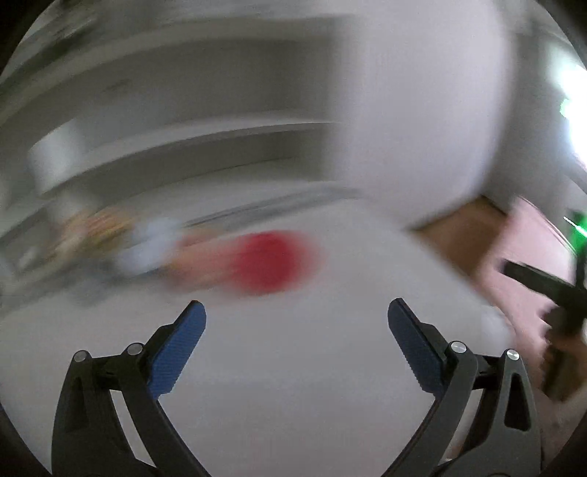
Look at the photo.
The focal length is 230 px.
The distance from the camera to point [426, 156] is 927 mm.
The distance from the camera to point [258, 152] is 500 mm.
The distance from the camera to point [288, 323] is 221 mm.
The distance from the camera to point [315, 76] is 364 mm.
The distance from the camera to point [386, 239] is 330 mm.
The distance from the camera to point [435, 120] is 803 mm.
